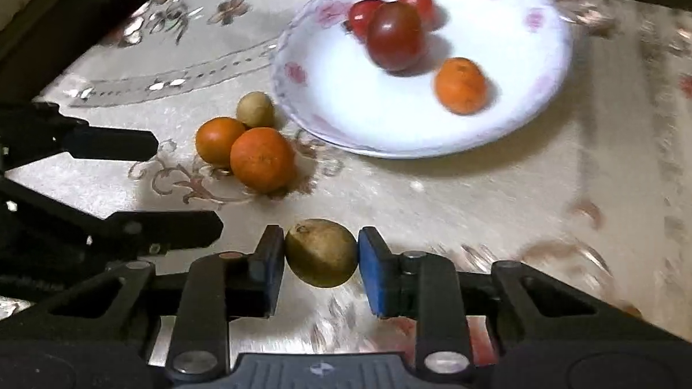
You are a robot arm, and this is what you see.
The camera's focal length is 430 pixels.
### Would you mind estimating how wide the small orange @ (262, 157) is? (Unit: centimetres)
3.7 centimeters.

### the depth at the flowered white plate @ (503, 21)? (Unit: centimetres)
26.3 centimeters.

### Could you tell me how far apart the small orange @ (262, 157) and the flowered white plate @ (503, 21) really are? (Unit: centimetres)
17.9 centimeters.

